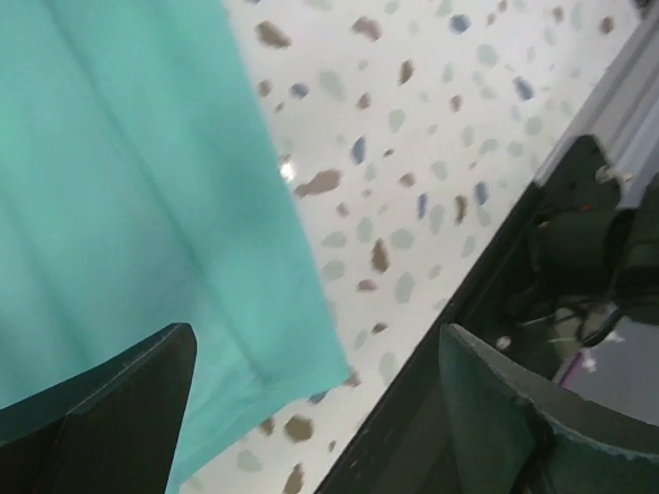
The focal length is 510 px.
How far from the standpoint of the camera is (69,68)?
22.3cm

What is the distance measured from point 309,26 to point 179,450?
9.25 inches

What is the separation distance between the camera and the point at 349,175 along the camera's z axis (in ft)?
0.98

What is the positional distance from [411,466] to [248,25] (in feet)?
0.92

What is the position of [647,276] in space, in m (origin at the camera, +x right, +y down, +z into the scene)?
(0.173, 0.016, 0.268)

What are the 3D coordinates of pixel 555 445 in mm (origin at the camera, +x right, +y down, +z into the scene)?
(32, 28, 70)

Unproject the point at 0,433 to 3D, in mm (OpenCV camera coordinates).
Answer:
(-47, 27, 73)

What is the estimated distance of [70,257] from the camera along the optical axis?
0.23 meters

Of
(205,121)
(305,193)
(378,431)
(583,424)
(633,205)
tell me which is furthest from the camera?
(633,205)

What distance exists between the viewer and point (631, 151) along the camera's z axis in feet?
1.42

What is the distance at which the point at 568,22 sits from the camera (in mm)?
393

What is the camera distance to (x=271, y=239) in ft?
0.90

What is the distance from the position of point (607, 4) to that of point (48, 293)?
46.5 cm

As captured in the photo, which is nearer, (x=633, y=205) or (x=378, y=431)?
(x=378, y=431)

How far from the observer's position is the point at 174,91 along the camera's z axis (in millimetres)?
246

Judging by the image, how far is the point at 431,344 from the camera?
1.087ft

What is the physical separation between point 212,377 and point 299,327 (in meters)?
0.05

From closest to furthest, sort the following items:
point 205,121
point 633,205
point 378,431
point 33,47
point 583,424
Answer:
point 583,424 < point 33,47 < point 205,121 < point 378,431 < point 633,205

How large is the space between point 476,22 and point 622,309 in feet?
0.69

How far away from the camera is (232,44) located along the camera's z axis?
259 millimetres

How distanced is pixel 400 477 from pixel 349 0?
0.964 ft

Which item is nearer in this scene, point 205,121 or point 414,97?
point 205,121

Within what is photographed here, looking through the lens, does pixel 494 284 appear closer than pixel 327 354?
No
